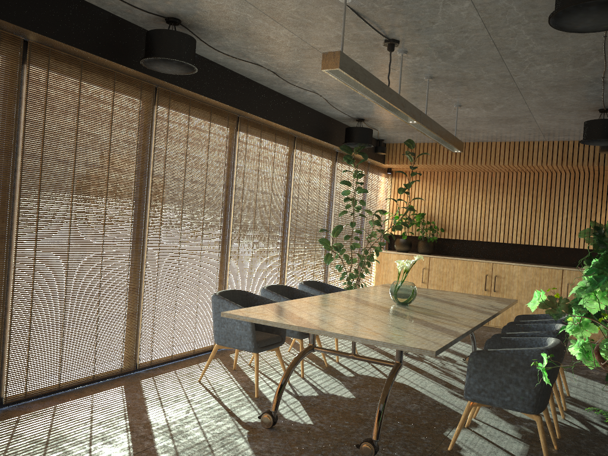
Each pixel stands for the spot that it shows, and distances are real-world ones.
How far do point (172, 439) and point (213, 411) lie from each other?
674 millimetres

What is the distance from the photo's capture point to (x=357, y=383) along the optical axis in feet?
19.1

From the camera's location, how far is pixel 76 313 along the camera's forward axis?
493 cm

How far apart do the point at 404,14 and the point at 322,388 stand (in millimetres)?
3713

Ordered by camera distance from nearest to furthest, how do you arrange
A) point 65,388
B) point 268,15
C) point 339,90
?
1. point 268,15
2. point 65,388
3. point 339,90

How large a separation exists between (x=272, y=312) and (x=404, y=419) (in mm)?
1582

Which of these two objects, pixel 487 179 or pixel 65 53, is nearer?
pixel 65 53

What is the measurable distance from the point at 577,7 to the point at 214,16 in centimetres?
296

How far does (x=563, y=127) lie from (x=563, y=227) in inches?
108

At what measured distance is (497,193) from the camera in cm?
1076

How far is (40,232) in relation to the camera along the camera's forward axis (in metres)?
4.57

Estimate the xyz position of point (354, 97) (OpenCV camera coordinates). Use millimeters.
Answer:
(694, -1783, 7203)

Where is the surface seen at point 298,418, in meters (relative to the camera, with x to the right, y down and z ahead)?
(-0.05, 1.68, 4.65)

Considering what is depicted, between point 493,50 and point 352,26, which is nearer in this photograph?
point 352,26

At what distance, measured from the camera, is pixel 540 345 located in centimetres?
440

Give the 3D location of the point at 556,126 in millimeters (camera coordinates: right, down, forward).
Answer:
(3865, -1558, 8056)

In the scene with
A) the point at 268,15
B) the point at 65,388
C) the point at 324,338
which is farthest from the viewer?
the point at 324,338

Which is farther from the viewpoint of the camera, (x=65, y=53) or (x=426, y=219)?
(x=426, y=219)

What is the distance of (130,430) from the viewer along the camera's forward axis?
4.13 meters

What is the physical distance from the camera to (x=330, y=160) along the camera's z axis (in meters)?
9.23

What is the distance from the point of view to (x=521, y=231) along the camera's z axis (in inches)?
415

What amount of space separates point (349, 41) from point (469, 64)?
1.35 meters

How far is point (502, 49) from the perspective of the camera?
4971 millimetres
